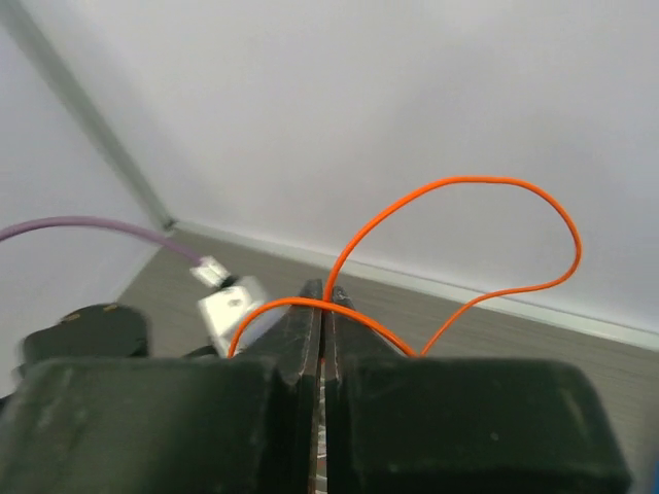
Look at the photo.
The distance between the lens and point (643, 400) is 49cm.
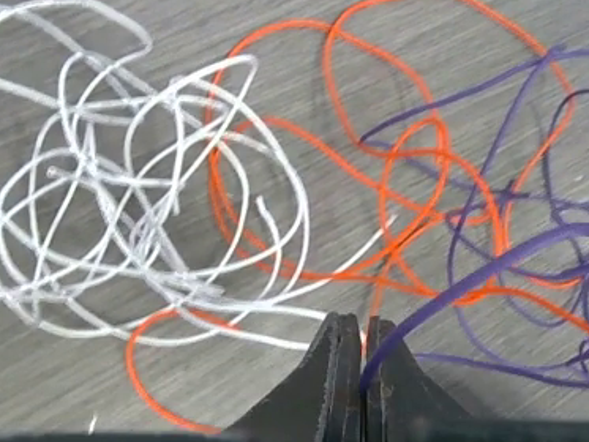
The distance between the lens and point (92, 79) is 25cm.
